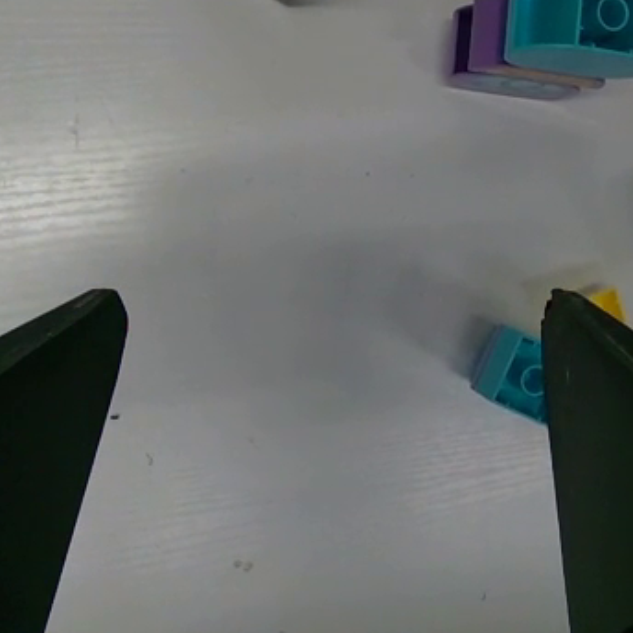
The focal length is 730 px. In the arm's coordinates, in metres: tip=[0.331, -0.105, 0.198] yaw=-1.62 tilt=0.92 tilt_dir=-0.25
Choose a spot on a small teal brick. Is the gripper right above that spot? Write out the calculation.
Small teal brick: at (508, 374)
Spot straight below the gripper: (224, 268)
Error right in the picture ≈ 0.115 m
Error up in the picture ≈ -0.042 m
Picture right, in the arm's axes = (cos(yaw), sin(yaw)) = (cos(-1.62), sin(-1.62)) = (-0.049, -0.999)
Picture up, in the arm's axes = (-sin(yaw), cos(yaw)) = (0.999, -0.049)
Move = error right · picture right + error up · picture up = 0.115 · (-0.049, -0.999) + (-0.042) · (0.999, -0.049) = (-0.048, -0.113) m
Goal = tip + move = (0.331, -0.105) + (-0.048, -0.113) = (0.283, -0.218) m
Length of the move = √((-0.048)² + (-0.113)²) = 0.123 m
Lined up (within 0.02 m)? 0.123 ≥ 0.02, so no
